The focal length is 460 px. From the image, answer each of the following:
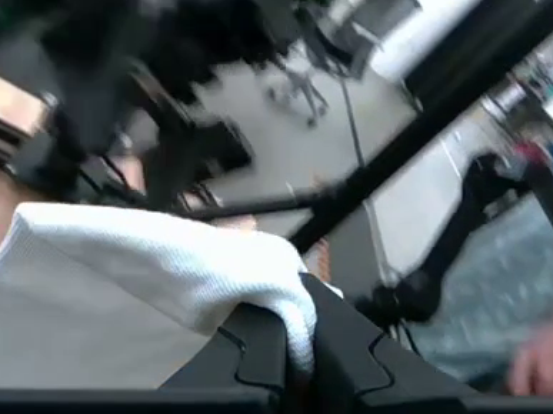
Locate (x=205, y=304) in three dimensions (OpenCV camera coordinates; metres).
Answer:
(-0.015, 0.020, 0.092)

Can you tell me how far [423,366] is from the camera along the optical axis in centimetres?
6.5

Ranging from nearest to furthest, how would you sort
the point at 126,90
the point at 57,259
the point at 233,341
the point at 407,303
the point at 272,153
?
1. the point at 233,341
2. the point at 57,259
3. the point at 126,90
4. the point at 407,303
5. the point at 272,153

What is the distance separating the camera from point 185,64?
282mm

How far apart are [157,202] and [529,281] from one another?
2.198m

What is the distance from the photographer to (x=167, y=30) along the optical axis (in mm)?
270

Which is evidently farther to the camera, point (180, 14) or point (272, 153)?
point (272, 153)

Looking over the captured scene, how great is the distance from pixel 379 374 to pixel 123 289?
0.060 meters

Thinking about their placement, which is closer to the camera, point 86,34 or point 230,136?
point 86,34

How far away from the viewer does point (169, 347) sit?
98 mm

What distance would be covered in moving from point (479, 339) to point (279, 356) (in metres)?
2.393

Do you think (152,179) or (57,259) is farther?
(152,179)

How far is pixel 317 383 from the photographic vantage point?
78 mm

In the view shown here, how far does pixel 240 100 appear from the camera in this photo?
340.9 centimetres

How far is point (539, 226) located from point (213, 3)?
2.231 metres

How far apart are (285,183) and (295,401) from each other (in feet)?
9.574

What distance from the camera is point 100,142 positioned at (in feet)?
0.699

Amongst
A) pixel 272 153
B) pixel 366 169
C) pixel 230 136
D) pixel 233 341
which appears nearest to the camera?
pixel 233 341

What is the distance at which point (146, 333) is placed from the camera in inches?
3.93

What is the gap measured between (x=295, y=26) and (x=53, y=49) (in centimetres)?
14.3

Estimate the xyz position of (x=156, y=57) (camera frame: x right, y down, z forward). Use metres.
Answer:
(-0.071, -0.088, 0.271)

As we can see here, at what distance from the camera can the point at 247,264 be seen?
9.2 centimetres

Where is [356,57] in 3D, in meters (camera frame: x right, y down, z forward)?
(0.694, -1.315, 4.182)
